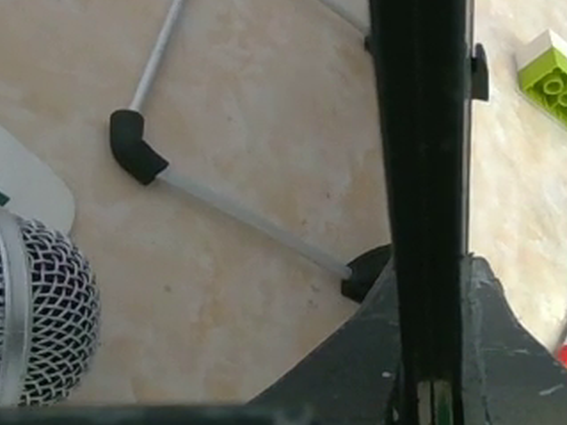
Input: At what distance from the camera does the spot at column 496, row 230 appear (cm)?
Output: Around 38.9 centimetres.
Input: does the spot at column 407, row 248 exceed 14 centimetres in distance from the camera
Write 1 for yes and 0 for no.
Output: 0
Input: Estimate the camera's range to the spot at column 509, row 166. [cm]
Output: I'd say 43.3 centimetres.
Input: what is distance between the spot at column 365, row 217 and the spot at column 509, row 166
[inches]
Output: About 5.7 inches.
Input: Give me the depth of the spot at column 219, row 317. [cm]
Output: It's roughly 25.7 centimetres from the lens.
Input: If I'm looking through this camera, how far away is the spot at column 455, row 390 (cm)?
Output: Its depth is about 8.5 centimetres.
